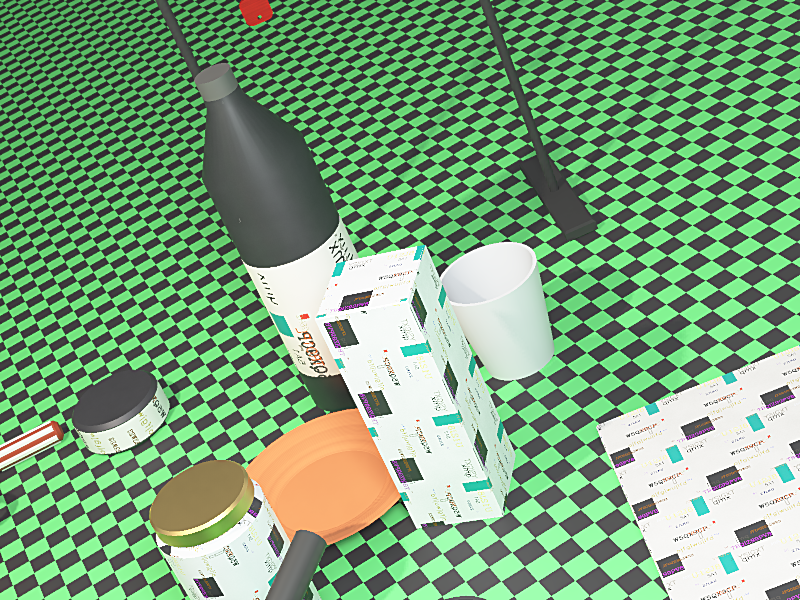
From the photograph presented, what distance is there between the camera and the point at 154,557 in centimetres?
131.6

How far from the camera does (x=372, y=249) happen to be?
1.592m

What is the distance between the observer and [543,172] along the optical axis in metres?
1.521

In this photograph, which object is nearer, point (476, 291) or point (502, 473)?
point (502, 473)

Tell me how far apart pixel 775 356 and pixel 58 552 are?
2.009ft

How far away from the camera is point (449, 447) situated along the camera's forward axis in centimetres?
116.9

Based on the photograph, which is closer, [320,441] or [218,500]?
[218,500]

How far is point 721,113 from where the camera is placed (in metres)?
1.559

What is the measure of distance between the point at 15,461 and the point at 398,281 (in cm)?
54.3

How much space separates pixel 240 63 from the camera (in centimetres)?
210.7

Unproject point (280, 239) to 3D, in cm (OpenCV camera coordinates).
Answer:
(-9.5, -4.8, 128.9)

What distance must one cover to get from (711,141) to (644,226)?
13.5 cm

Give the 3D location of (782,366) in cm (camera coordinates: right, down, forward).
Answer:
(28.2, 4.9, 120.3)

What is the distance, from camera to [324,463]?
1328mm

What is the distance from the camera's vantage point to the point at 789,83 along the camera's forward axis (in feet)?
5.113

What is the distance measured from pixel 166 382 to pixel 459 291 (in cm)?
33.7

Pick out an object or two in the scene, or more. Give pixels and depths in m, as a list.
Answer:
- can (120, 412): 1.447 m
- box (418, 386): 1.140 m

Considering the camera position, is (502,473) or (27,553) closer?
(502,473)
